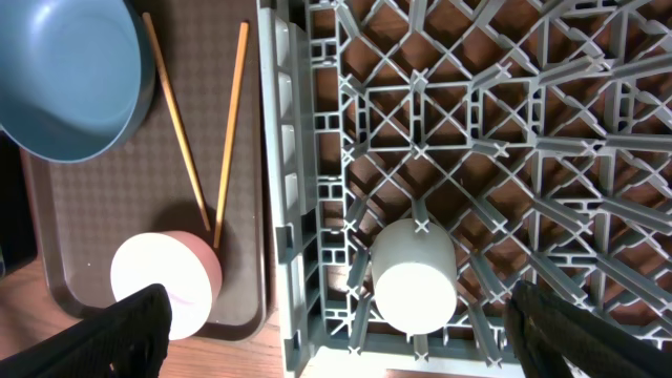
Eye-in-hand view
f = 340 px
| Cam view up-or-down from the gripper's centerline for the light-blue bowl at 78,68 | Up |
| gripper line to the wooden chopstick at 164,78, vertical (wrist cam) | Up by 0.027 meters |
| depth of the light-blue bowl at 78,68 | 0.384 meters |
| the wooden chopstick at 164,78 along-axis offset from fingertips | 0.305 meters |
